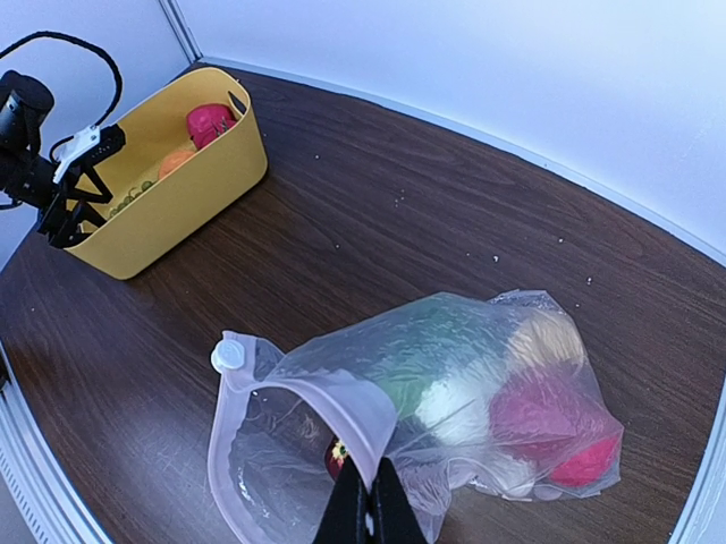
### How far away does the spot at (661, 431) sit from the point where this was shot? Measure in inches. Just the number.
11.6

### Can you tell how far the spot at (431, 278) is from the camera? Measure in inches. Just the number.
16.3

### The spot at (657, 453) closer than the spot at (608, 93)?
yes

### Which is further off, the spot at (559, 265) or the spot at (640, 383)?
spot at (559, 265)

### Give me the range from the camera to the spot at (648, 57). Measure in inches. Just the number.
11.1

